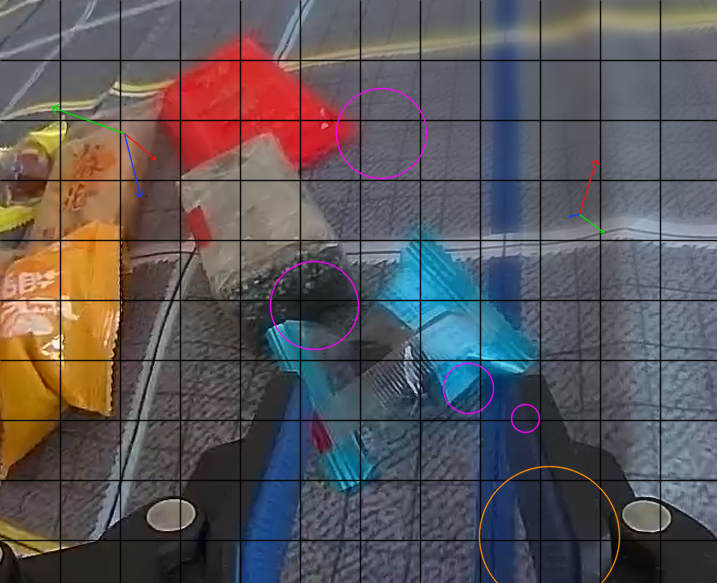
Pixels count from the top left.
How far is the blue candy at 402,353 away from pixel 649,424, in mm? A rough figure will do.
59 millimetres
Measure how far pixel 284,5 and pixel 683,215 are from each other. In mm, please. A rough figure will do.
242 millimetres
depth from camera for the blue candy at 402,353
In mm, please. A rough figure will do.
148 millimetres
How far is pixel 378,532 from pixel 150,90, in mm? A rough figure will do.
250 millimetres
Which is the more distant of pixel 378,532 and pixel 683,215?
pixel 683,215
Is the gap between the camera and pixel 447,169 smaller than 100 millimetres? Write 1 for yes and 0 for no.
0
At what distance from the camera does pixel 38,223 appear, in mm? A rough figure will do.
232 millimetres
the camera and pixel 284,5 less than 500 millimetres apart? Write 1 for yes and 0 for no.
1
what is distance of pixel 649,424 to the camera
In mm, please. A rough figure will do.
135 millimetres
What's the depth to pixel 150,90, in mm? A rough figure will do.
306 millimetres
